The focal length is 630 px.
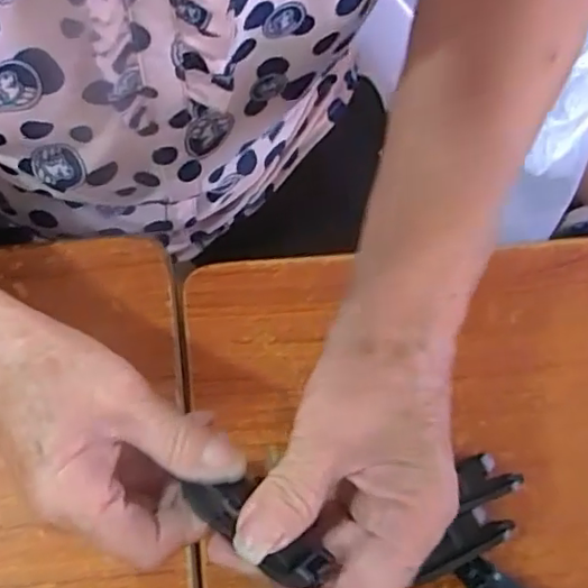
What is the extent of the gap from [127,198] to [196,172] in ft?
0.151

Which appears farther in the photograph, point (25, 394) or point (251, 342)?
point (251, 342)

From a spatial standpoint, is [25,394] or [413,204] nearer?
[25,394]

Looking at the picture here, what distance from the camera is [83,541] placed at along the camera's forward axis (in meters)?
0.294

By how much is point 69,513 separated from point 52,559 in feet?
0.345

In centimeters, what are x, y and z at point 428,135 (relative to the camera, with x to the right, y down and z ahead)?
(5.5, -6.5, 29.1)

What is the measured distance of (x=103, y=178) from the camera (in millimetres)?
353

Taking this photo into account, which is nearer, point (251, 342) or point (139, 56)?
point (139, 56)

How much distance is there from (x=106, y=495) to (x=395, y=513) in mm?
103

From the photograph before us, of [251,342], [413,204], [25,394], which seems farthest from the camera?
[251,342]

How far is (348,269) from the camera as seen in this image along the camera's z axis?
35.6 centimetres

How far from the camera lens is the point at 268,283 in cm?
35.5

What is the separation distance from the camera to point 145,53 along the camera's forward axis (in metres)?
0.283

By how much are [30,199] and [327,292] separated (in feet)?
0.651

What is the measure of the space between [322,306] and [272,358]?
4.0 cm

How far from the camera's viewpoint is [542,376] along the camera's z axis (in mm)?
360

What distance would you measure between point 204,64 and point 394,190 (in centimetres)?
10.1

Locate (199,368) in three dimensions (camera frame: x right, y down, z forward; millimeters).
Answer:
(-51, 40, 332)

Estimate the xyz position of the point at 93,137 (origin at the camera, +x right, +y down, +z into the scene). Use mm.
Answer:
(-104, -80, 328)

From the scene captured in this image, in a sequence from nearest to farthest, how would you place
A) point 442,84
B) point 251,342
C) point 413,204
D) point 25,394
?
point 25,394 → point 413,204 → point 442,84 → point 251,342

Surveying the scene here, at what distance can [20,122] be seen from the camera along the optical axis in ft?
0.998

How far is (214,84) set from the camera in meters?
0.307

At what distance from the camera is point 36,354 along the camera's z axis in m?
0.224
